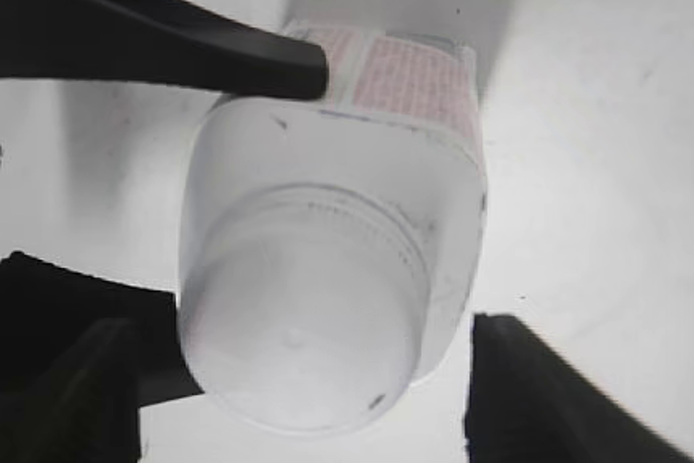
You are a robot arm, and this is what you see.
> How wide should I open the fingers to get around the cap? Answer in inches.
Probably around 1.5 inches.
